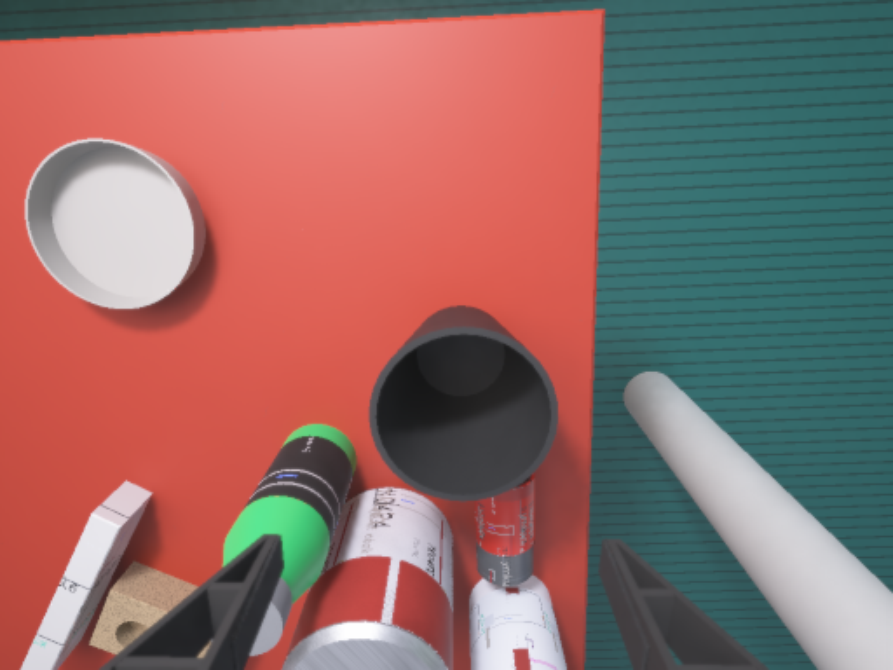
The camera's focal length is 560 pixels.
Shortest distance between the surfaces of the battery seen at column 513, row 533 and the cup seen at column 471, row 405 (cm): 3.5
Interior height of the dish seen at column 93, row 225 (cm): 1.4
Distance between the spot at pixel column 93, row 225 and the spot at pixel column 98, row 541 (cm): 16.8
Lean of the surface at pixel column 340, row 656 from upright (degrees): 90
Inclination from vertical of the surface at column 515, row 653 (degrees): 0
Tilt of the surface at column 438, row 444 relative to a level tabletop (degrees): 82
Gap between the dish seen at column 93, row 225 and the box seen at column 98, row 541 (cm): 11.1
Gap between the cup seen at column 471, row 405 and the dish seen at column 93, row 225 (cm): 11.3
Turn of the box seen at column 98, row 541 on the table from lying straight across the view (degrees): 60
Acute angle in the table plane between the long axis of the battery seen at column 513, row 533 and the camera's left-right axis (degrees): 88
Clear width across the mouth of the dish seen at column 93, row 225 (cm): 7.9
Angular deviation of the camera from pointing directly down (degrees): 16
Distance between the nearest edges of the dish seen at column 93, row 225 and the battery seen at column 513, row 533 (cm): 18.3
